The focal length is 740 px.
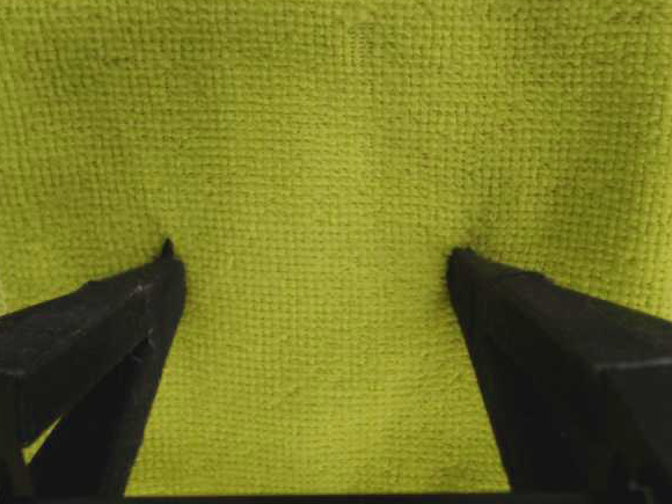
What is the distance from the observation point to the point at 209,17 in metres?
0.144

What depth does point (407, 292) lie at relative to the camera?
0.156m

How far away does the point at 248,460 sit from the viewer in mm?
163

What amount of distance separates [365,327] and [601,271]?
1.99 inches

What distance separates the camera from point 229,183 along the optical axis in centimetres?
15.1

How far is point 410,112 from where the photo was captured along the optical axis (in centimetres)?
14.9

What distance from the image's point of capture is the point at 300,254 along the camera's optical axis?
154 millimetres

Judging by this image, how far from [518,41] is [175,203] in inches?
3.03

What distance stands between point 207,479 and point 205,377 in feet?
0.078

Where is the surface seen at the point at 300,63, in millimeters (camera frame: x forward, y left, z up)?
(146, 7, 38)

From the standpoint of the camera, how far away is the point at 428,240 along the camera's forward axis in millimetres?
154

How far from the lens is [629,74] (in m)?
0.144

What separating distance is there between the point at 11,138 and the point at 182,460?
7.8 cm

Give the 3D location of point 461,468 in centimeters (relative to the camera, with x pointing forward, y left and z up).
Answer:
(16.3, -2.8, -4.8)

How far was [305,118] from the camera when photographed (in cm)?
14.8

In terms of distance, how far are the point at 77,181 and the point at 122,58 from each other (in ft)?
0.088

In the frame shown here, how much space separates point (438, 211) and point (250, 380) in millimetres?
54

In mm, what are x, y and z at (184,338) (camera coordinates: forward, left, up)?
(158, 32, -19)
